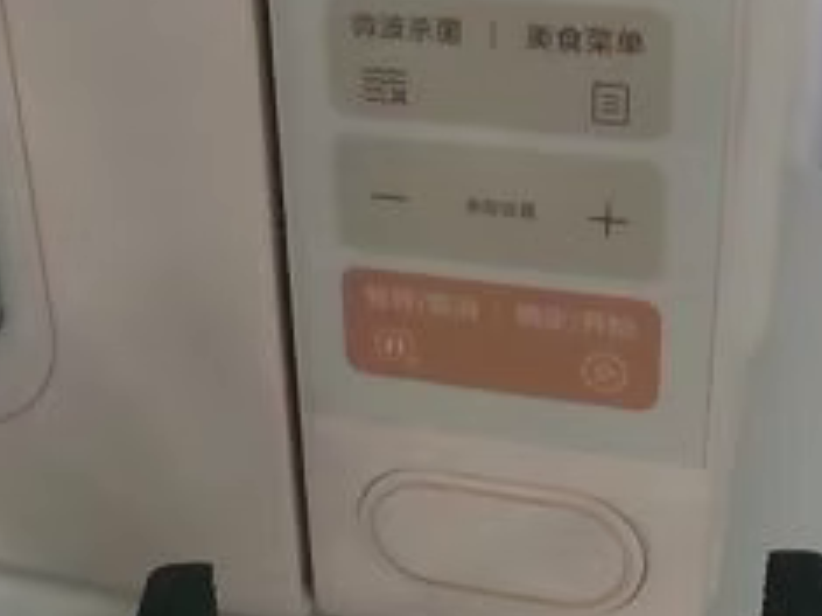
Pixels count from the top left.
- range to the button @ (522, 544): 26.8 centimetres.
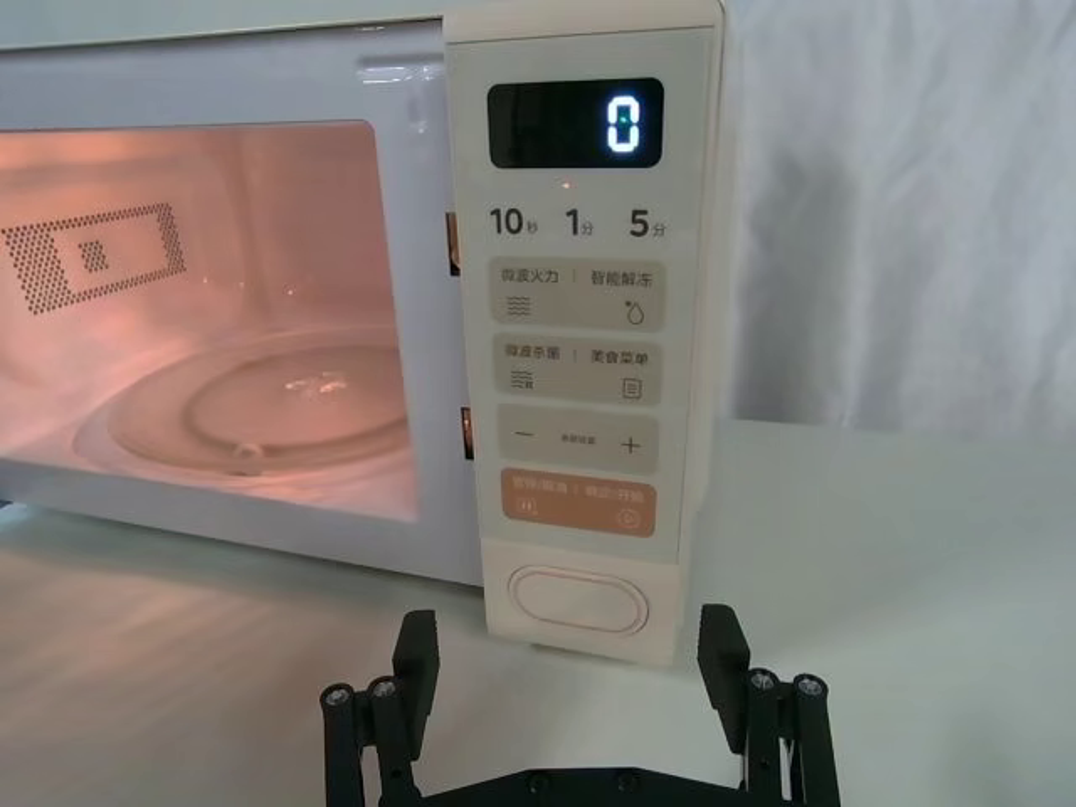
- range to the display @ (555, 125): 19.5 centimetres.
